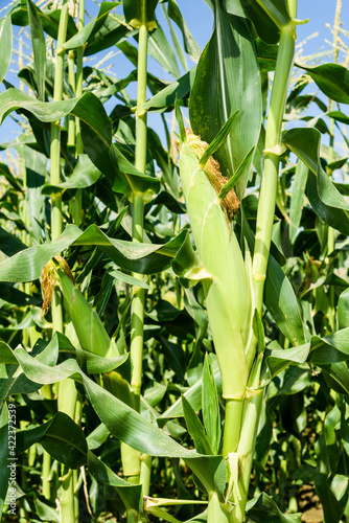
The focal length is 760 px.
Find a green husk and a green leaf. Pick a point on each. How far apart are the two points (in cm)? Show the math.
Green husk: pixel (219, 269), depth ≈ 73.0 cm
Green leaf: pixel (119, 425), depth ≈ 73.5 cm
Gap across the image ≈ 17.9 cm
Depth gap = 73.5 - 73.0 = 0.5 cm
Total distance = sqrt(gap across the image^2 + depth gap^2) = sqrt(17.9^2 + 0.5^2) = 17.9 cm
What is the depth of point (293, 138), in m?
0.768
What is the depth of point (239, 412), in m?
0.733
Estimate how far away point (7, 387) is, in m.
0.757
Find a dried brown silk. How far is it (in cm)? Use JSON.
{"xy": [214, 174], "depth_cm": 76.9}
